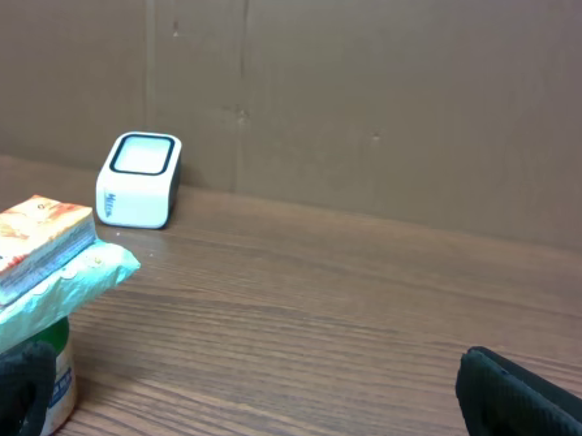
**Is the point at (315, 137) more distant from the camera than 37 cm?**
yes

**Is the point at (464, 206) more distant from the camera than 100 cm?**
no

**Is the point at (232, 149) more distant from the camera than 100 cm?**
no

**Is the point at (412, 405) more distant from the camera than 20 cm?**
yes

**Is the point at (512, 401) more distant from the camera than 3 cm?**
yes

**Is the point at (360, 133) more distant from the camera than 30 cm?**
yes

